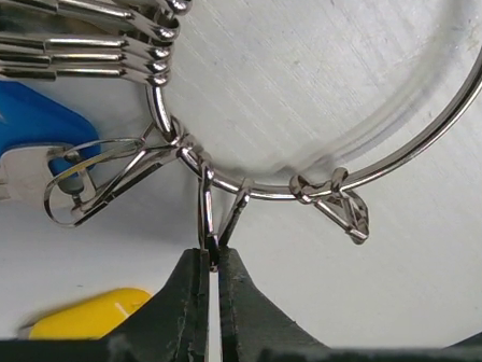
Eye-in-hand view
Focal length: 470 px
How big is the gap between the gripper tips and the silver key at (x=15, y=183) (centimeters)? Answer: around 6.3cm
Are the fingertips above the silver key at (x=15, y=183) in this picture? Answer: no
